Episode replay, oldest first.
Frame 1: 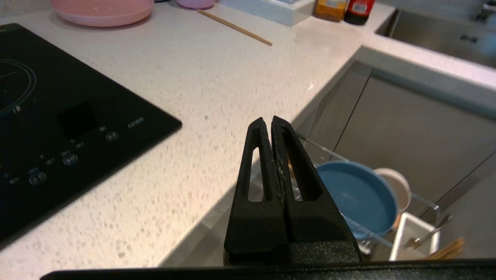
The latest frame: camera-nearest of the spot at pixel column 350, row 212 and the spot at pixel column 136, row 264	spot at pixel column 136, row 264
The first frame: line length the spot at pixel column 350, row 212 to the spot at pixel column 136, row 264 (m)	0.460
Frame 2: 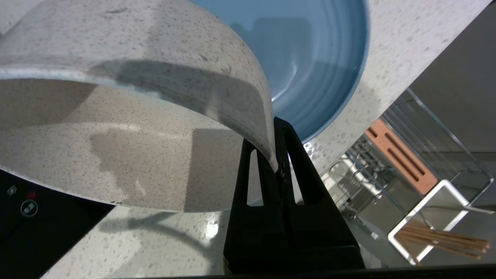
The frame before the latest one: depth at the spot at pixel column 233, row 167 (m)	0.271
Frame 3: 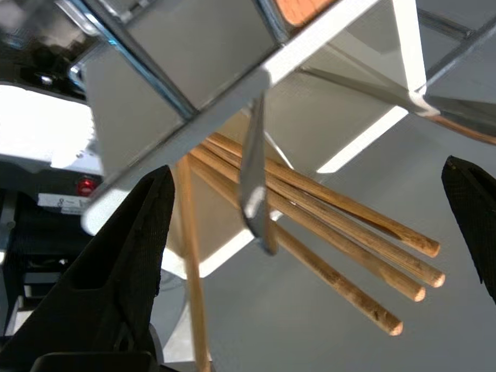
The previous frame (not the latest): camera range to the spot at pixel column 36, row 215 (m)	0.197
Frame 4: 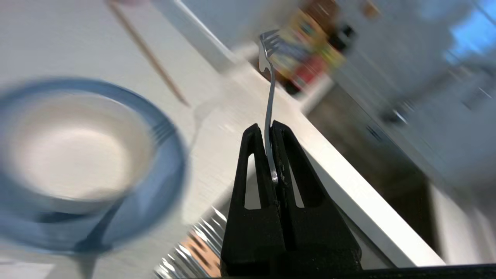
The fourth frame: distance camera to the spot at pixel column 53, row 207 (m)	0.236
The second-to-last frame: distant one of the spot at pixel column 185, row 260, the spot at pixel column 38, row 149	spot at pixel column 38, row 149
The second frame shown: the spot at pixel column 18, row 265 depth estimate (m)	0.195
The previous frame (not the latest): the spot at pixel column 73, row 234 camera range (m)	0.607
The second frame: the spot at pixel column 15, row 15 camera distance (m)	0.210
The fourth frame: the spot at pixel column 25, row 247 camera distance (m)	0.212
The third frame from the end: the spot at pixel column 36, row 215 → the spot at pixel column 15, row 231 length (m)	0.017
